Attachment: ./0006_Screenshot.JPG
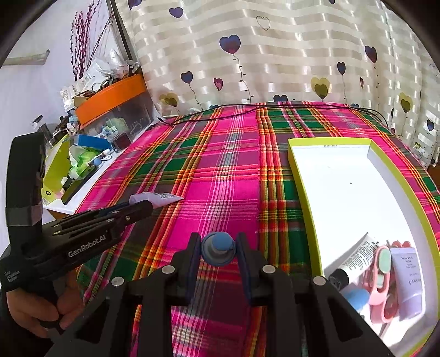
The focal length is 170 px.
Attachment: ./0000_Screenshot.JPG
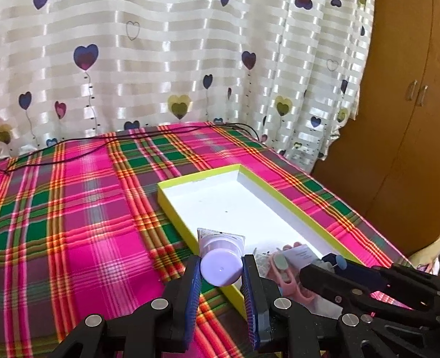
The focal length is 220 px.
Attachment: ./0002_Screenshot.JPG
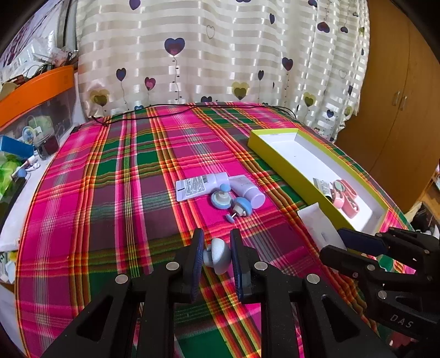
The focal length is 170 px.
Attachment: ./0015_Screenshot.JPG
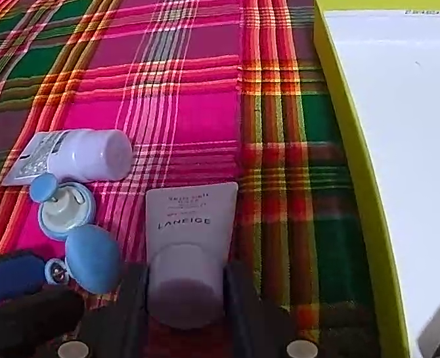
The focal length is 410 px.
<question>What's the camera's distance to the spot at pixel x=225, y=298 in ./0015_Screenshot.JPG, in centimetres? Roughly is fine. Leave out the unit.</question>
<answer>11</answer>
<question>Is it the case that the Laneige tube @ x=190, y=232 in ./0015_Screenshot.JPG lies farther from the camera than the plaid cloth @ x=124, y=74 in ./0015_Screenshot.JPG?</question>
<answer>no</answer>
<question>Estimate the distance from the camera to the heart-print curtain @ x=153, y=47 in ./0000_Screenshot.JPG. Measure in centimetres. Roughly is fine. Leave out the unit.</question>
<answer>49</answer>
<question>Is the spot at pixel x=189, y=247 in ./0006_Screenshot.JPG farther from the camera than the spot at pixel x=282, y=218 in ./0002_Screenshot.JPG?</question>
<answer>no</answer>
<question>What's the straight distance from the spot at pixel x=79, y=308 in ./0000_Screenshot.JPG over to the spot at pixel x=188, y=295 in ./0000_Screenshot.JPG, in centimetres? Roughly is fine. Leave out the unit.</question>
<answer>17</answer>
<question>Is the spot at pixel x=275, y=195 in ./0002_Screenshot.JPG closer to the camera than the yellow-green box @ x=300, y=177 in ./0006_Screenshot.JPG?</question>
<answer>no</answer>
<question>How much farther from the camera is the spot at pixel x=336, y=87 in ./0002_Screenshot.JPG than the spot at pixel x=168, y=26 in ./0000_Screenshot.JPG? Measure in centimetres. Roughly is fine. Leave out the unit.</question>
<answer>15</answer>
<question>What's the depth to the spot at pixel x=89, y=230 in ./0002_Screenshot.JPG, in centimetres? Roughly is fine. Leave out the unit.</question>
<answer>16</answer>
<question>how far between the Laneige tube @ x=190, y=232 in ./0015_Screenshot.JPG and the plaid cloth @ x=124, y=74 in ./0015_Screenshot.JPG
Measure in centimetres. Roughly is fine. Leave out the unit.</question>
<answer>14</answer>
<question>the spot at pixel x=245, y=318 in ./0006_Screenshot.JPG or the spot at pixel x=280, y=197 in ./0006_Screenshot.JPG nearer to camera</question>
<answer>spot at pixel x=245, y=318 in ./0006_Screenshot.JPG</answer>
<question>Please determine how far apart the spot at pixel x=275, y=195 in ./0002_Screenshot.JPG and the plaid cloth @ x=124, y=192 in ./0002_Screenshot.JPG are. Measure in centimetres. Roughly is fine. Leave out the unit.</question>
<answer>21</answer>
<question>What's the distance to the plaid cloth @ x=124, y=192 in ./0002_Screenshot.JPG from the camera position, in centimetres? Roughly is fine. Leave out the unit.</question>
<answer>21</answer>
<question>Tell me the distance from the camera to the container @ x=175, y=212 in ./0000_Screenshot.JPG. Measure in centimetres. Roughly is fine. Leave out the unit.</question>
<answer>26</answer>
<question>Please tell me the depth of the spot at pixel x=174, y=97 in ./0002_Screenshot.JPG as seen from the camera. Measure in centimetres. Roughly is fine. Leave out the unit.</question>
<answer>51</answer>
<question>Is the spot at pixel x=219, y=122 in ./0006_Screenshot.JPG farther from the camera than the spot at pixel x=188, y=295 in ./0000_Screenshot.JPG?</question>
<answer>yes</answer>
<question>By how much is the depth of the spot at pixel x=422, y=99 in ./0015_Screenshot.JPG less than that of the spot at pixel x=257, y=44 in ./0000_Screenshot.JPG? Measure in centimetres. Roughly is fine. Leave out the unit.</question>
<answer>43</answer>
